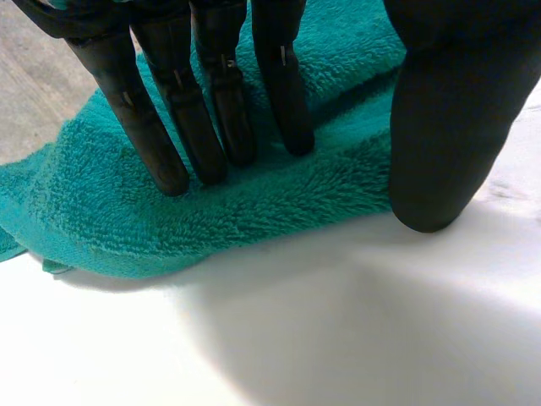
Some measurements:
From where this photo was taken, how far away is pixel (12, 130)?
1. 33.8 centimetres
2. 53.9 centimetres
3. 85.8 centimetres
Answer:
2
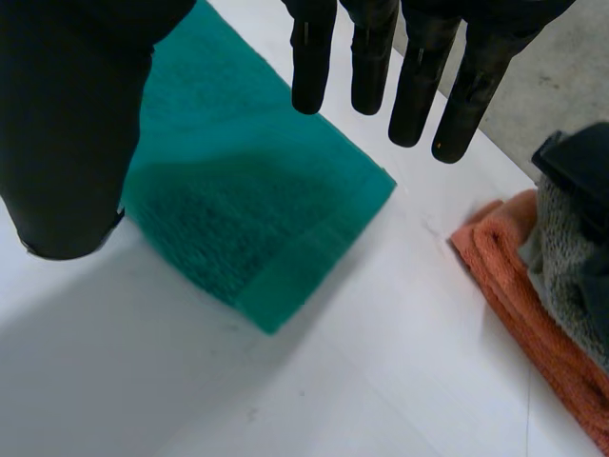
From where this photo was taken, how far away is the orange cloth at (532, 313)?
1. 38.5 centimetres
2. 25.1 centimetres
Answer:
2
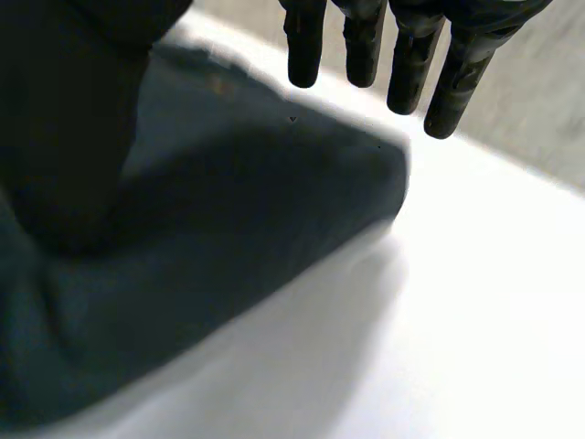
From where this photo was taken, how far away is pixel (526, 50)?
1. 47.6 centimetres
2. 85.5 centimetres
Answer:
1
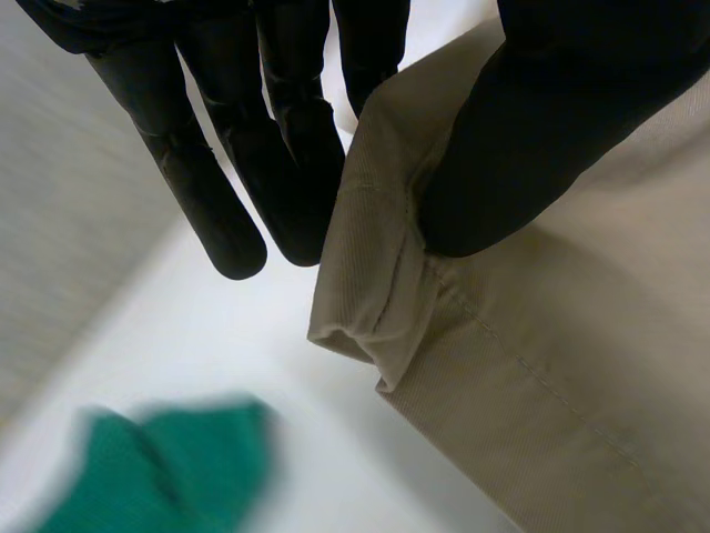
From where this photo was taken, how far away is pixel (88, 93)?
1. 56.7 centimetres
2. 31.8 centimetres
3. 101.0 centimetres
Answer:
1
